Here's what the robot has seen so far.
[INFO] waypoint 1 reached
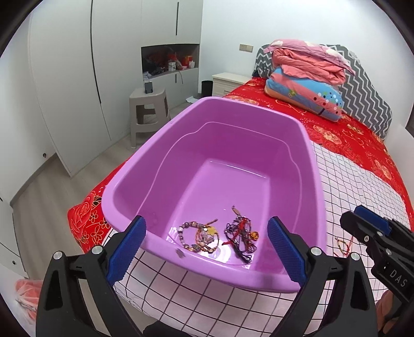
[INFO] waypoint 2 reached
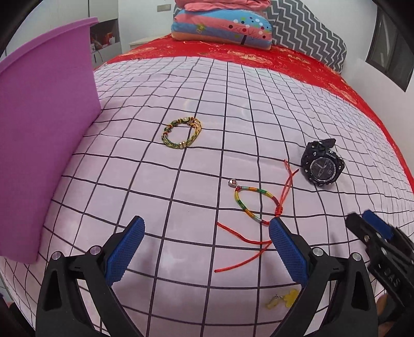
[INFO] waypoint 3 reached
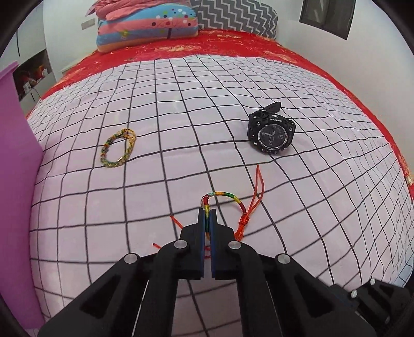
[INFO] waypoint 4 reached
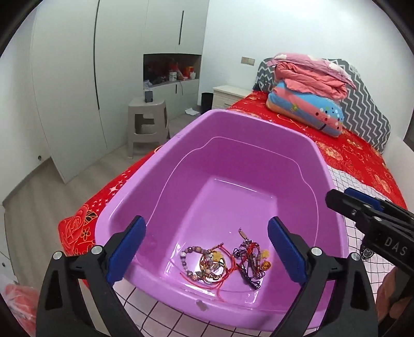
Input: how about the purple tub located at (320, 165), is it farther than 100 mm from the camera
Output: Yes
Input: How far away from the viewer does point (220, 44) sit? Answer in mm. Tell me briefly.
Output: About 1572 mm from the camera.
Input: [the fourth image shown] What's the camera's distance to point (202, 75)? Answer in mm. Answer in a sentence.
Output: It's roughly 1978 mm from the lens.
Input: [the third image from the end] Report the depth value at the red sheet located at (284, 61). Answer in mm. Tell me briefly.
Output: Roughly 651 mm.
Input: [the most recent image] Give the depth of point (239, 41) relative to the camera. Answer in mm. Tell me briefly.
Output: 1447 mm.
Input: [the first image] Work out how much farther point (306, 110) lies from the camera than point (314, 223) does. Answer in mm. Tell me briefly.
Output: 797 mm behind.
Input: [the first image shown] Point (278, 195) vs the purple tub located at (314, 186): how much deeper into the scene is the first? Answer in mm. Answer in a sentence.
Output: It's 144 mm deeper.
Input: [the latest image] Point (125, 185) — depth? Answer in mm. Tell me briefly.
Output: Somewhere near 148 mm.
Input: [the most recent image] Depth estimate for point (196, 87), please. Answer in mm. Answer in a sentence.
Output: I'd say 2065 mm.
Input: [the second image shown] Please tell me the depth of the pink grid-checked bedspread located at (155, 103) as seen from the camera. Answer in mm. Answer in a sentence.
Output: I'd say 248 mm.
